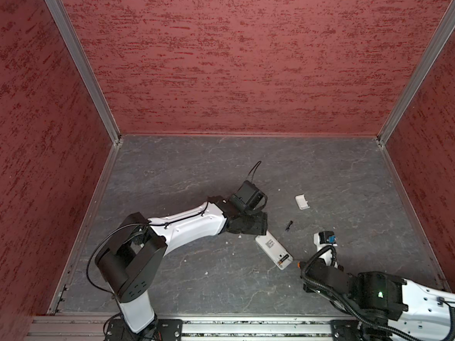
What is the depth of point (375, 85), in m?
1.077
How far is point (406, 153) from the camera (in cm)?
111.4
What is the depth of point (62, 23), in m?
0.872
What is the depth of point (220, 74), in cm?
102.9
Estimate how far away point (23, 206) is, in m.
0.731
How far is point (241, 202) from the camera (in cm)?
70.1
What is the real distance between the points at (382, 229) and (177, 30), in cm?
95.6
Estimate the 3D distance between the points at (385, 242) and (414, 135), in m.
0.437
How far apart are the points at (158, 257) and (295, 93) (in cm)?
83.9
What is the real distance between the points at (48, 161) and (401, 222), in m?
1.162
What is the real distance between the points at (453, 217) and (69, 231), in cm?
123.2
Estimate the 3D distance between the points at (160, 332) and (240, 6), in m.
0.957
